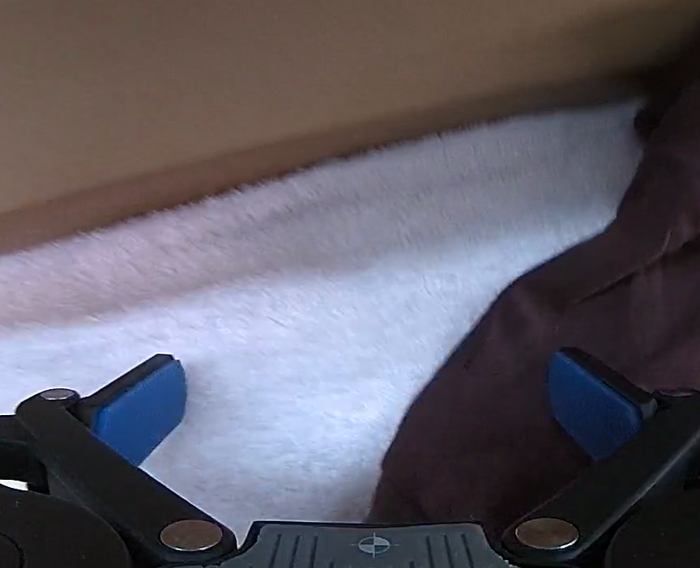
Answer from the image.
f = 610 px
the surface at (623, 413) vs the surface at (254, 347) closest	the surface at (623, 413)
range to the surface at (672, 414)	9 cm
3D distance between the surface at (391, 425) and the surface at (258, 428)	4 cm
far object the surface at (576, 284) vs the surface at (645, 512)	the surface at (576, 284)
